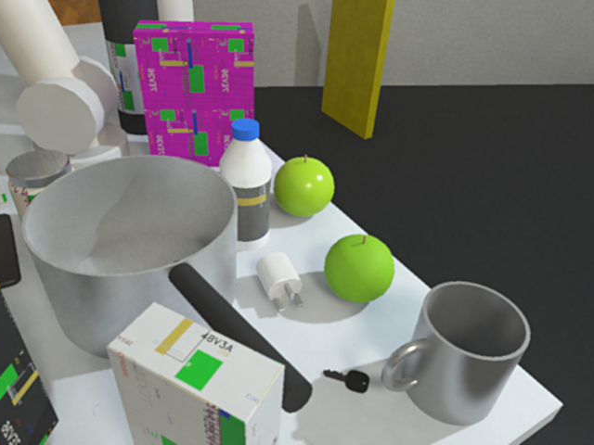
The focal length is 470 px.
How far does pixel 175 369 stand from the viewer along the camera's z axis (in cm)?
23.9

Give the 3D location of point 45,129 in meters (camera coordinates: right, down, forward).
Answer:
(-0.352, -0.130, 0.646)

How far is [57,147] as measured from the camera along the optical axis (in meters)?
0.664

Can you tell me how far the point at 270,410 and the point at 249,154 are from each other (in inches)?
12.65

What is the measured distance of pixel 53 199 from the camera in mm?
480

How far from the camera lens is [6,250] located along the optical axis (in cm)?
54.6

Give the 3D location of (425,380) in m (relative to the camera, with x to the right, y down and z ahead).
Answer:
(0.109, 0.135, 0.408)

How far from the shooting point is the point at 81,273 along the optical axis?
0.376 m

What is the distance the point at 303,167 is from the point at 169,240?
0.635 feet

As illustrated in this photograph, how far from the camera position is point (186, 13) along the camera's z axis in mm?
788

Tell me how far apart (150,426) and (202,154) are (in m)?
0.506

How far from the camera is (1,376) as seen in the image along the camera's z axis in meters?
0.314

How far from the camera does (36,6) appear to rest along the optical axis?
0.588 meters

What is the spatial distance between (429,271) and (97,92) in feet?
4.338

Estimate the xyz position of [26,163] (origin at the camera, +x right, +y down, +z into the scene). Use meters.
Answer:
(-0.312, -0.068, 0.532)

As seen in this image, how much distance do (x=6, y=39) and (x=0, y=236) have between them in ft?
0.832

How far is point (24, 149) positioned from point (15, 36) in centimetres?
22.0

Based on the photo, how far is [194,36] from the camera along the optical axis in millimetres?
620
